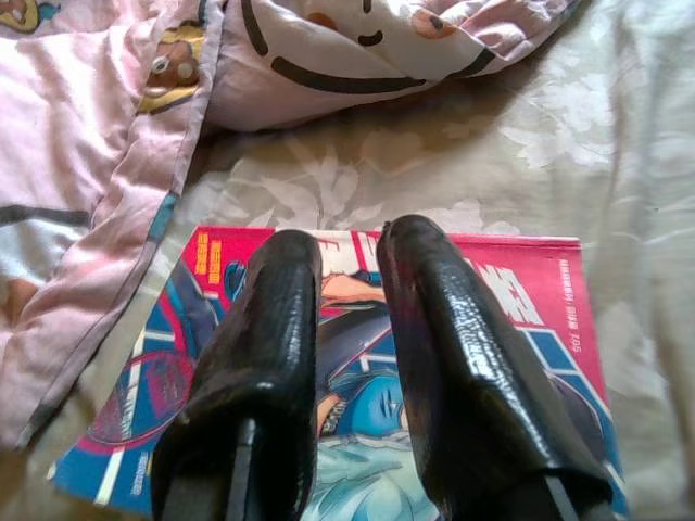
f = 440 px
| point (62, 302) depth estimate | 23 cm |
| the bed @ (565, 140) depth estimate | 27 cm |
| camera-to-pink blanket @ (98, 140) distance | 28 cm |
| depth gap point (457, 81) vs the magazine @ (357, 358) | 13 cm |
| nearer item, point (413, 15) vs point (577, 68) | point (413, 15) |
| lens-to-point (357, 14) distance | 28 cm |
